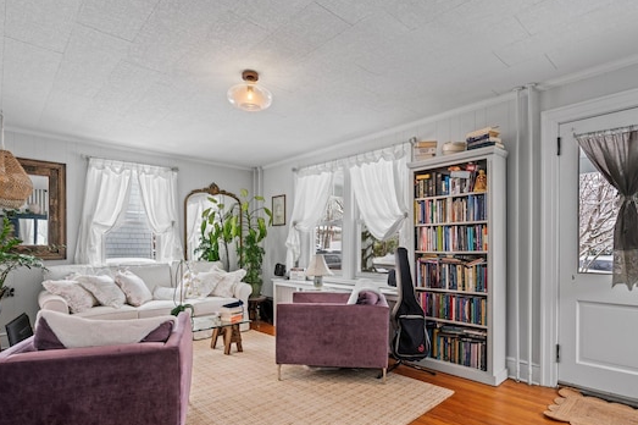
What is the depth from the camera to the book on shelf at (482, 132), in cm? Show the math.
Edge pixels: (466, 134), (500, 132)
Real size across the view ≈ 28.2 cm
Size in pixels = √((500 − 466)² + (134 − 132)²) = 34 px
Focal length ≈ 380 px
Depth = focal length × real size / size in pixels = 380 × 28.2 / 34 = 315.2 cm
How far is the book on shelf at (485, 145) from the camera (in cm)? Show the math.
Edge pixels: (467, 146), (502, 144)
Real size across the view ≈ 30.4 cm
Size in pixels = √((502 − 467)² + (146 − 144)²) = 35 px
Depth = focal length × real size / size in pixels = 380 × 30.4 / 35 = 330.1 cm
